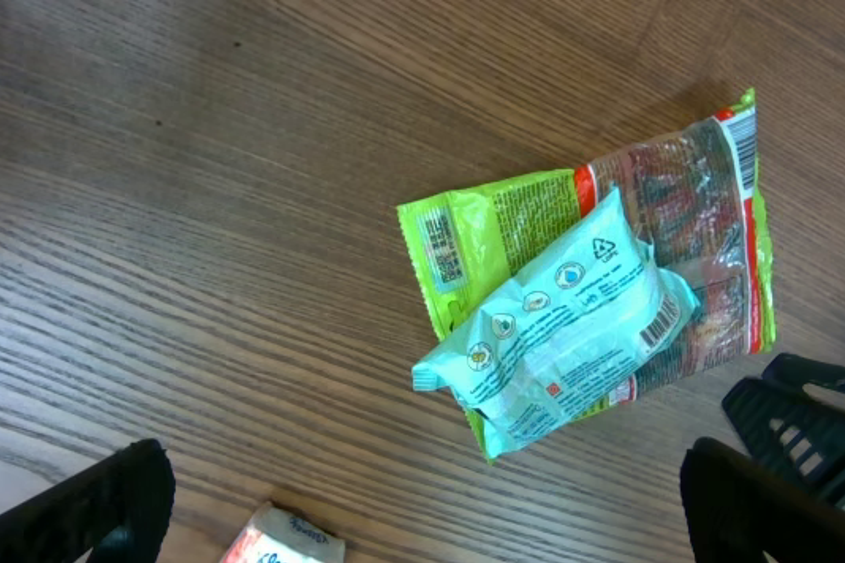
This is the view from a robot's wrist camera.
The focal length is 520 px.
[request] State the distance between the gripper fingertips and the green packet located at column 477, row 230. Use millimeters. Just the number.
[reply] 153
